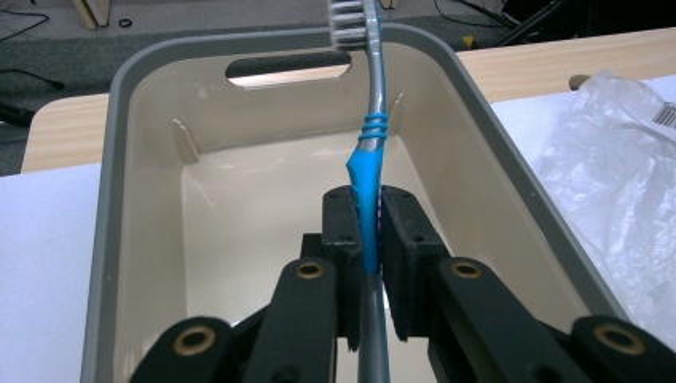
I'd like the distance from the camera to the toothbrush at [367, 169].
91 mm
How far from the camera would you say the bin at [150, 104] is?
198 mm
the spot at pixel [45, 63] vs the spot at pixel [429, 268], which is further away
the spot at pixel [45, 63]
